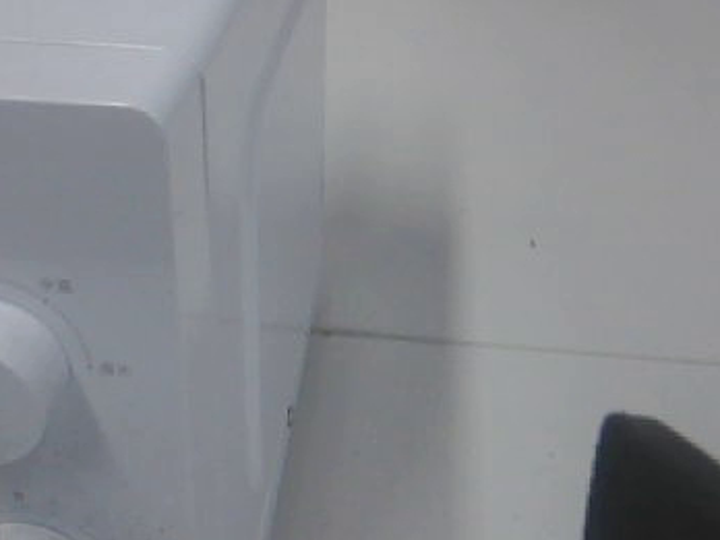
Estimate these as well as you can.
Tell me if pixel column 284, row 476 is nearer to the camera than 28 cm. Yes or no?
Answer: No
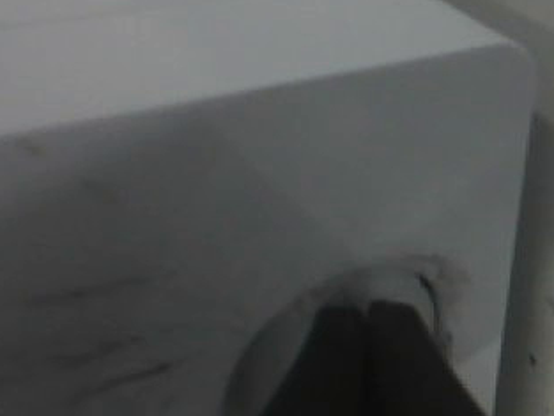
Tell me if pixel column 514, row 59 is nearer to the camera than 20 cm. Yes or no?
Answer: Yes
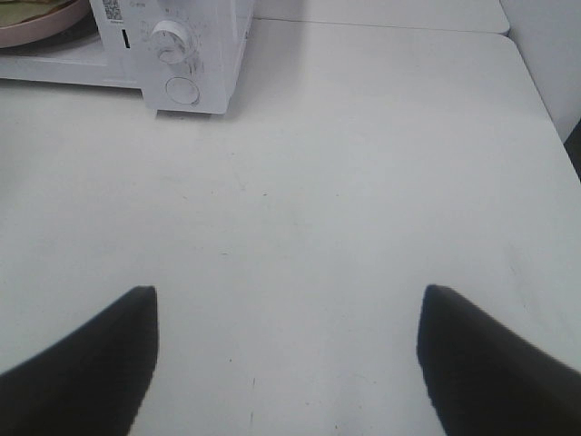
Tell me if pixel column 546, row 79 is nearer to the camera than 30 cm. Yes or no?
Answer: No
